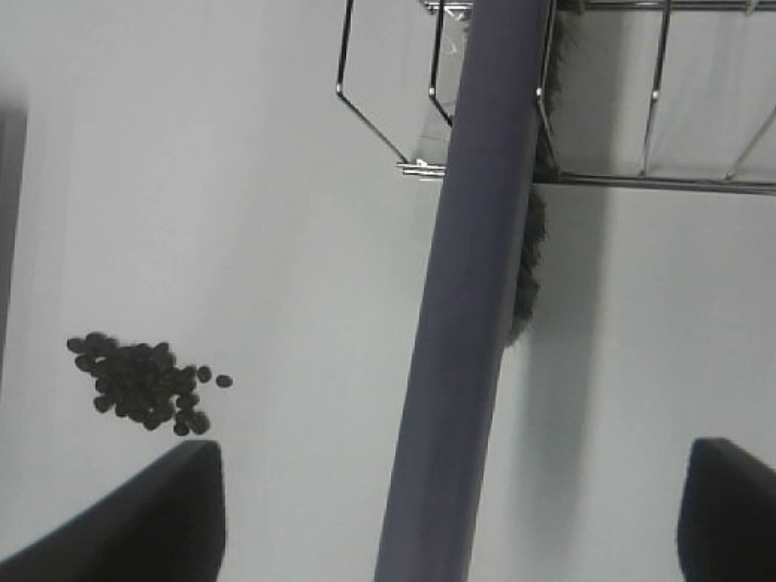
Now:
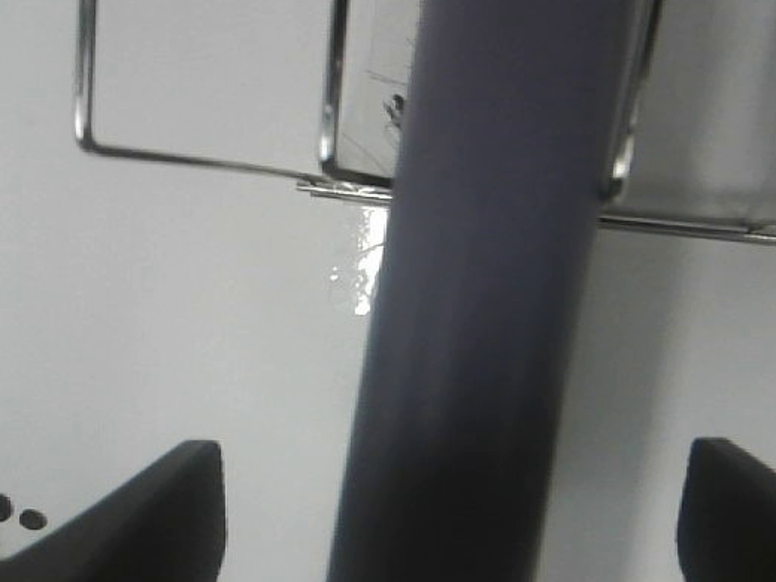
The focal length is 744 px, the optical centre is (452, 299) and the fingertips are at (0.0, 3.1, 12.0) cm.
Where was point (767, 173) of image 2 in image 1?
[653, 150]
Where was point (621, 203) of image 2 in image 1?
[569, 170]
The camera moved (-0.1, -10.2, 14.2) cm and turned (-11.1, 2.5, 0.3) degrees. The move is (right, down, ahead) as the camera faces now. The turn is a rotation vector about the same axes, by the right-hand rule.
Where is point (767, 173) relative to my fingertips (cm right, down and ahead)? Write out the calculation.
Same point in image 1: (653, 150)
Lens distortion: small
Corrected for the turn = (653, 150) rotated by (11.1, -2.5, -0.3) degrees = (628, -6)
Shift in y = -6 − 173 = -179 px
Pixels from centre = -6 − 299 = -305 px
Depth = (focal length × move down − pixels from centre × move ahead) / shift = (744 × (-10.2) − (-305) × 14.2) / (-179) = (-7588.8 − (-4331)) / (-179) = -3257.8 / (-179) = 18.2 cm
Right of the camera = (x − centre x) × depth / focal length = (767 − 452) × 18.2 / 744 = 7.7 cm
Down from the camera = (y − centre y) × depth / focal length = (173 − 299) × 18.2 / 744 = -3.1 cm
Offset = (right, down, depth) − fingertips = (7.7, -3.1, 18.2) − (0.0, 3.1, 12.0) = (7.7, -6.2, 6.2) cm
If I closed now, would that point be between the fingertips? no
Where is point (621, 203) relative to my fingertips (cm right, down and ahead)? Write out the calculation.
Same point in image 1: (569, 170)
Lens distortion: small
Corrected for the turn = (569, 170) rotated by (11.1, -2.5, -0.3) degrees = (540, 15)
Shift in y = 15 − 203 = -188 px
Pixels from centre = 15 − 299 = -284 px
Depth = (focal length × move down − pixels from centre × move ahead) / shift = (744 × (-10.2) − (-284) × 14.2) / (-188) = (-7588.8 − (-4032.8)) / (-188) = -3556 / (-188) = 18.9 cm
Right of the camera = (x − centre x) × depth / focal length = (621 − 452) × 18.9 / 744 = 4.3 cm
Down from the camera = (y − centre y) × depth / focal length = (203 − 299) × 18.9 / 744 = -2.4 cm
Offset = (right, down, depth) − fingertips = (4.3, -2.4, 18.9) − (0.0, 3.1, 12.0) = (4.3, -5.5, 6.9) cm
If I closed now, would that point be between the fingertips? no
